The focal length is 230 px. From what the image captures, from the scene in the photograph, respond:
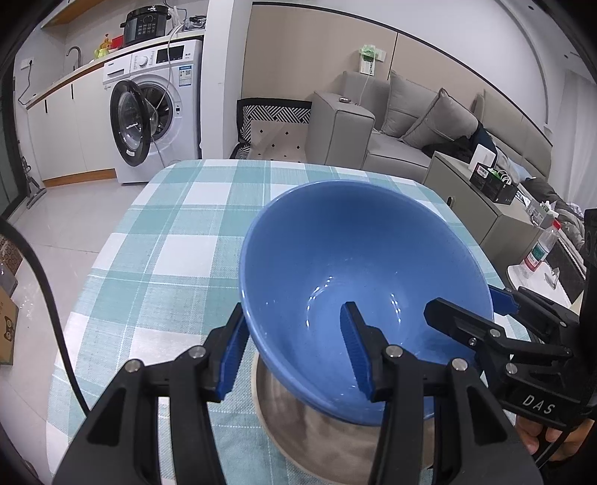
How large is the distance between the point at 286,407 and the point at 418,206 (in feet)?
0.641

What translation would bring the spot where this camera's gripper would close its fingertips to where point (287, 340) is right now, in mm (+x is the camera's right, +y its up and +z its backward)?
(-5, -23, -3)

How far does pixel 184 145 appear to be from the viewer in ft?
3.497

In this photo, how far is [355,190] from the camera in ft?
0.581

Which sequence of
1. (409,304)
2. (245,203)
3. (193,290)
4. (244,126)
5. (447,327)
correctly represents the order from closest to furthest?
(447,327), (409,304), (193,290), (245,203), (244,126)

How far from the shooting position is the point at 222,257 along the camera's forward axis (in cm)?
27.8

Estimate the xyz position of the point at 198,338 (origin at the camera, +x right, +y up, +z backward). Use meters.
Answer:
(-0.096, -0.089, -0.197)

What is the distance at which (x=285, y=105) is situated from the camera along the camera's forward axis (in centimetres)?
142.7

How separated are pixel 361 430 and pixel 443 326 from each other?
111mm

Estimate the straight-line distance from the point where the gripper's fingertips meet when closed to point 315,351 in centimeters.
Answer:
4.3

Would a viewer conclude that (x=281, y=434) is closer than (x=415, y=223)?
Yes

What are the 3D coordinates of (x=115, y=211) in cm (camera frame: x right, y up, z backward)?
(-103.3, 20.5, -99.2)

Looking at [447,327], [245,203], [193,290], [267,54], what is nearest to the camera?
[447,327]

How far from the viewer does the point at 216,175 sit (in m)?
0.428

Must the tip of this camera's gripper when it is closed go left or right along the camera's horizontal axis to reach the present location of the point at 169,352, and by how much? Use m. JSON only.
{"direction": "left", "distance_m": 0.122}

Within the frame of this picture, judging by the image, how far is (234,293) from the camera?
244mm

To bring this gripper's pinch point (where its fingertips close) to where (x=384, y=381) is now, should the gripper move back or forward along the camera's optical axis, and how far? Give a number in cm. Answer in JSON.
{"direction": "back", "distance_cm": 6.5}

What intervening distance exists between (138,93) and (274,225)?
3.468 ft

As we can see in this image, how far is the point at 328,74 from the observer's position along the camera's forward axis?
4.174ft

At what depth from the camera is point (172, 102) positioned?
87.2 cm

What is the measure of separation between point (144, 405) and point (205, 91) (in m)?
1.268

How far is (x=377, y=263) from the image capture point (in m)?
0.191

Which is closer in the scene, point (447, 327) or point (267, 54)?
point (447, 327)

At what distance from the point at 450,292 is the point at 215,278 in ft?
0.788

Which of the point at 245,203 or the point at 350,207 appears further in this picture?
the point at 245,203

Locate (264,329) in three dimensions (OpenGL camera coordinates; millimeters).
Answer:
(-14, -35, -93)

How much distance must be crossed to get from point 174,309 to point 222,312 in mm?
55
